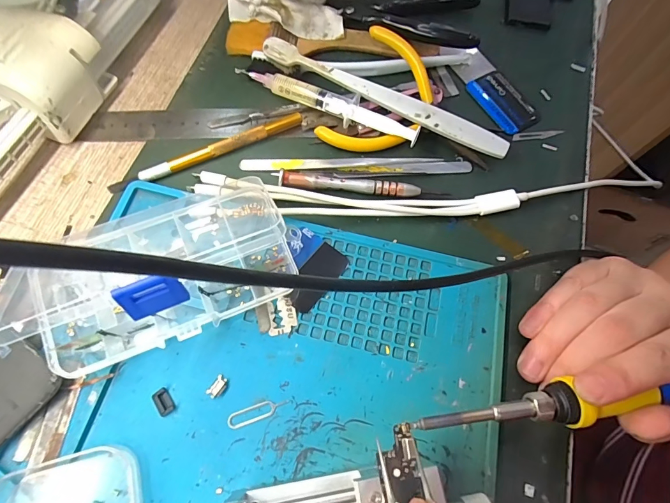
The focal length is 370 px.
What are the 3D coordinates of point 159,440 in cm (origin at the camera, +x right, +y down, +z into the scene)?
(-8.9, 9.6, 18.8)

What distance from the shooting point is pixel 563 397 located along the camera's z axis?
0.574 feet

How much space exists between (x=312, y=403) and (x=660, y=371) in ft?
0.546

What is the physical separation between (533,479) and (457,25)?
0.328 m

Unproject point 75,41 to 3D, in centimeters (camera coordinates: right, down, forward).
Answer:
(-15.9, -12.9, 22.6)

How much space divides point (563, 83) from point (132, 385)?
365 mm

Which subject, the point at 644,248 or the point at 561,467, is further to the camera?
the point at 644,248

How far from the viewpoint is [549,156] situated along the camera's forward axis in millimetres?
265

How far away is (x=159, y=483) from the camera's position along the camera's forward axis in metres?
0.182

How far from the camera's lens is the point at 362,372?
0.205 m

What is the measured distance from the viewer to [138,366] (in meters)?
0.201

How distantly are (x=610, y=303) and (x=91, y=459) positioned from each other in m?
0.277

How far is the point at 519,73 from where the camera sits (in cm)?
29.1

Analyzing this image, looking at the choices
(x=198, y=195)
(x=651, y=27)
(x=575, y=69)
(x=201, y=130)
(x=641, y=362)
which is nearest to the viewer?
(x=641, y=362)

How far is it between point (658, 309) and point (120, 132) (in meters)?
0.346

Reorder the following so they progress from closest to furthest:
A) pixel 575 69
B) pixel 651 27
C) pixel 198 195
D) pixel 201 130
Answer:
pixel 198 195, pixel 201 130, pixel 575 69, pixel 651 27

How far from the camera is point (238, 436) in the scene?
191 millimetres

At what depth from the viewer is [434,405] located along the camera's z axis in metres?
0.200

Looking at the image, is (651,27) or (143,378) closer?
(143,378)

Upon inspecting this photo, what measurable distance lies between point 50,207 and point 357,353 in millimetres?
217

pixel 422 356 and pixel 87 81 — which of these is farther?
pixel 87 81

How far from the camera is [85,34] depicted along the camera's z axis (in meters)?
0.229

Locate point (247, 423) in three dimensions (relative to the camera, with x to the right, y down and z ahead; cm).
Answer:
(-4.6, 9.0, 19.3)
